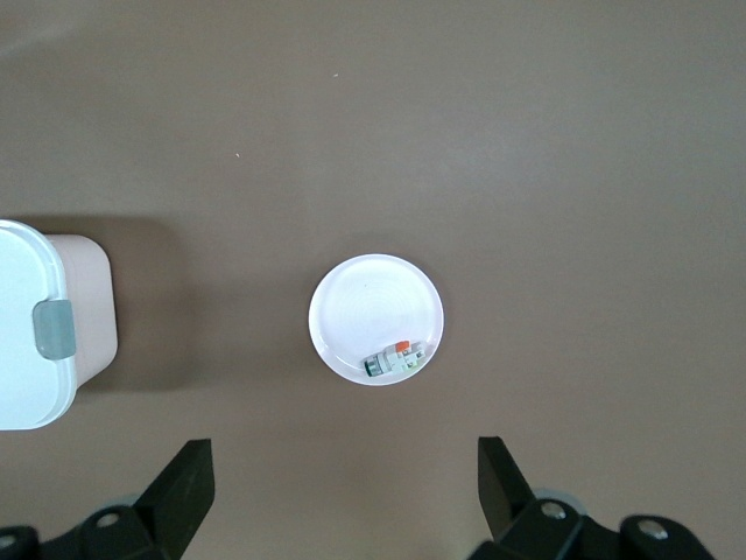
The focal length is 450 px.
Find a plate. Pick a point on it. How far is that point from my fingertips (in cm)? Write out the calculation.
Where the fingertips would meet: pixel (345, 446), depth ≈ 16.4 cm
Plate: pixel (377, 302), depth ≈ 62.9 cm
Forward = object depth − fingertip depth = 62.9 − 16.4 = 46.5 cm
Right of the fingertips ≈ 1.3 cm
Down from the fingertips ≈ -3.1 cm
Straight-line distance = √(forward² + right² + down²) = √(46.5² + 1.3² + (-3.1)²) = 46.6 cm
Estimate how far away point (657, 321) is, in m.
0.624
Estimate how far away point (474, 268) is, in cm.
62.1
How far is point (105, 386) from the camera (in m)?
0.663
